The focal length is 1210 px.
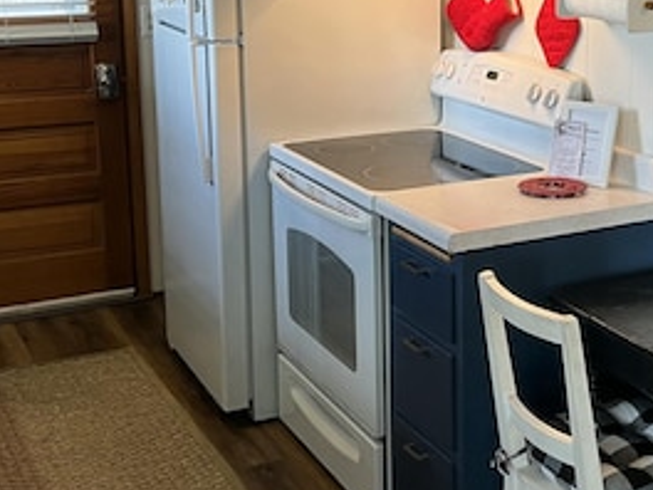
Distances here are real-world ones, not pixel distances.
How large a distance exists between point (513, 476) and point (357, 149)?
1.27 meters

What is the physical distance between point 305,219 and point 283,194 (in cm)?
16

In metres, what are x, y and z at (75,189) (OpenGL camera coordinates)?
(-0.95, 0.22, -4.85)

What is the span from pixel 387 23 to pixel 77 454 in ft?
5.03

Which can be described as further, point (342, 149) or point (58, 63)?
point (58, 63)

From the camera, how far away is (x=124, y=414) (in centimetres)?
393

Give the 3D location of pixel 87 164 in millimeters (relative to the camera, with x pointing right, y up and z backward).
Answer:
(-907, 318, -4832)

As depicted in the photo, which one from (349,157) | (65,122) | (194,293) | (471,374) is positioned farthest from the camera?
(65,122)

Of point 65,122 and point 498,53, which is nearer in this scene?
point 498,53

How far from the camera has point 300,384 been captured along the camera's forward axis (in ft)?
11.8

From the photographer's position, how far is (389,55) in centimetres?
366

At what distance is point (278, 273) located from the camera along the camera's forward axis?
367 cm

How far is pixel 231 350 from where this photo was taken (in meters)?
3.79

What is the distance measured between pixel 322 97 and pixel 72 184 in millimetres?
1555

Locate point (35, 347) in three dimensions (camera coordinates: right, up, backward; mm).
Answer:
(-1013, -352, -4545)

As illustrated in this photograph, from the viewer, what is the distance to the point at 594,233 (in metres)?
2.75

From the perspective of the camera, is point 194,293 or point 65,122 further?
point 65,122

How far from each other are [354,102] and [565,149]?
0.86 metres

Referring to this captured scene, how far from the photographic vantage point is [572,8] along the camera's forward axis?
2805mm

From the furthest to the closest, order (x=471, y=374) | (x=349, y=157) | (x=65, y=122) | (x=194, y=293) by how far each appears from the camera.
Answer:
(x=65, y=122)
(x=194, y=293)
(x=349, y=157)
(x=471, y=374)

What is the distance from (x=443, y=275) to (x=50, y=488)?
54.8 inches

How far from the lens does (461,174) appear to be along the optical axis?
3170mm

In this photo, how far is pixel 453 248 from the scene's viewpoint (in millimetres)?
2631
